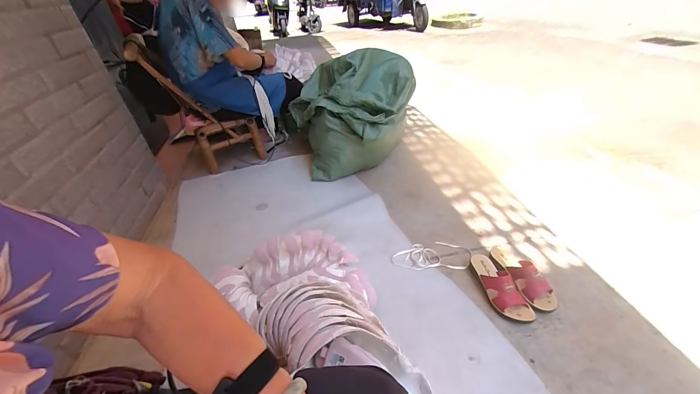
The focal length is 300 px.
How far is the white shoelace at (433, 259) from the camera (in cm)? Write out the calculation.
Opposite edges: (391, 256), (471, 255)
True size ≈ 26.5 cm
Size in the image = √((471 - 391)² + (256 - 255)²) = 80 px
Depth = focal length · true size / size in the image = 300 · 26.5 / 80 = 99.4 cm
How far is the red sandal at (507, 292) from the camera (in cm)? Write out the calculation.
Opposite edges: (477, 254), (522, 322)
True size ≈ 23.2 cm
Size in the image = √((522 - 477)² + (322 - 254)²) = 82 px
Depth = focal length · true size / size in the image = 300 · 23.2 / 82 = 84.9 cm
